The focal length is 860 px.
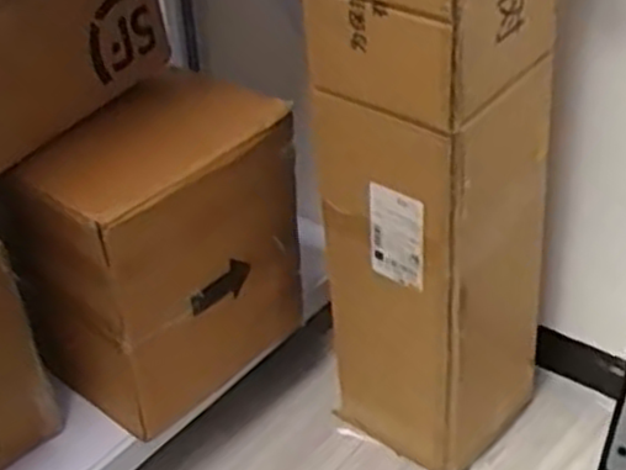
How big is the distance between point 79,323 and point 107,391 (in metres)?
0.119

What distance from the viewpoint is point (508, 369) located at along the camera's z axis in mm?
1219

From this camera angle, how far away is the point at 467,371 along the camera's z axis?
1142 mm

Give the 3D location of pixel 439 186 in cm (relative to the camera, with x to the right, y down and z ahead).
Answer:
(13.4, -5.1, 93.9)

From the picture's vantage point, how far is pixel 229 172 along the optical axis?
3.396 ft

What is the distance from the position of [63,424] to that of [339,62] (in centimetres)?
61.9

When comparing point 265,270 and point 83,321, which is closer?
point 83,321

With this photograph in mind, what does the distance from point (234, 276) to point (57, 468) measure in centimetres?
34.8

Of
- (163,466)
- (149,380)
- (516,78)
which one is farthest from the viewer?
(163,466)

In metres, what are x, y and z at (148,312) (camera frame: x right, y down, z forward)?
(-0.198, 0.093, 1.018)

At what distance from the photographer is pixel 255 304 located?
1142 mm

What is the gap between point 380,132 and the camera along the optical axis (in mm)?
988

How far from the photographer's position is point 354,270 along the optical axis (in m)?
1.135

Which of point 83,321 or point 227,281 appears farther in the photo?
point 227,281

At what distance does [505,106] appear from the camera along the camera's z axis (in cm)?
94.6

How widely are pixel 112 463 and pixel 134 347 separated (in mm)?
196

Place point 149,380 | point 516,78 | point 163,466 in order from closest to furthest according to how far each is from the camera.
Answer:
point 516,78
point 149,380
point 163,466

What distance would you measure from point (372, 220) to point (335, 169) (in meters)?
0.086

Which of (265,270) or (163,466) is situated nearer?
(265,270)

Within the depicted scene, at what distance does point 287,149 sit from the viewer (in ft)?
3.609

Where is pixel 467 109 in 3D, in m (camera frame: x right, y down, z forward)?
(0.154, -0.125, 0.888)

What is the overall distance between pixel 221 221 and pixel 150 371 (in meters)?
0.211

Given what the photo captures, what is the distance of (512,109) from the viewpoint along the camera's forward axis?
0.956m
